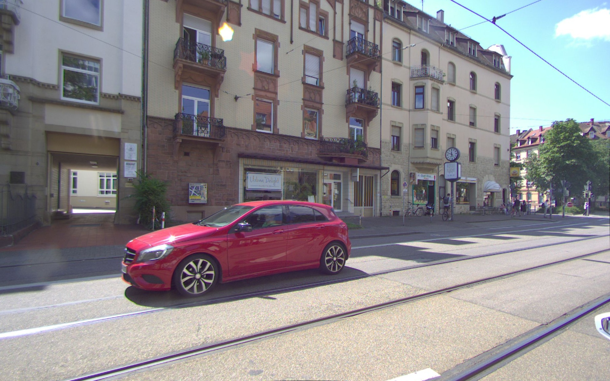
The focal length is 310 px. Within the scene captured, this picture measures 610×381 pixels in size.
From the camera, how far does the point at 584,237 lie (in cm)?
1278

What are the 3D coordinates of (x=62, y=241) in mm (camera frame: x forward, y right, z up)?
(9158, -7178, -1372)

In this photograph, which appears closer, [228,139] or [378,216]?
[228,139]

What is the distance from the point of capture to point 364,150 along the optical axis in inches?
895

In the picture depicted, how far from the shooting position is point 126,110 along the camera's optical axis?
14.6 metres

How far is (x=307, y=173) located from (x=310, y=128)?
18.7ft

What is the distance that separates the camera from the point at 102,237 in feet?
33.2

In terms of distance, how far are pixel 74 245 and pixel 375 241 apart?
30.1 feet

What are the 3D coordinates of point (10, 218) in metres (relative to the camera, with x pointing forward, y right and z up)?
(9.15, -8.69, -0.74)

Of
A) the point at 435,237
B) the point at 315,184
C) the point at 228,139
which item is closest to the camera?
the point at 435,237

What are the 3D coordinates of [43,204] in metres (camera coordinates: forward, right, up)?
(13.63, -11.48, -0.51)

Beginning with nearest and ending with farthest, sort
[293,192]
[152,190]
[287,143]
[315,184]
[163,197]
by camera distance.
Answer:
[152,190] < [163,197] < [287,143] < [315,184] < [293,192]

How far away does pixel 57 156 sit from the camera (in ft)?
55.7

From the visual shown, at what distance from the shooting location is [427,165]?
26962 millimetres

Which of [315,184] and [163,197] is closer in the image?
[163,197]

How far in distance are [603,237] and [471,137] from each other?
20.8m

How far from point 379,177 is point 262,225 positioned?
788 inches

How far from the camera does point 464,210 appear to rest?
30983mm

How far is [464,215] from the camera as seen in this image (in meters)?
25.6

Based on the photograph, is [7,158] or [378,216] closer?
[7,158]

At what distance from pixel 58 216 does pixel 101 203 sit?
18499 millimetres

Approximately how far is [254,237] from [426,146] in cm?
2369

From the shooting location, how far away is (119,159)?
47.4 ft
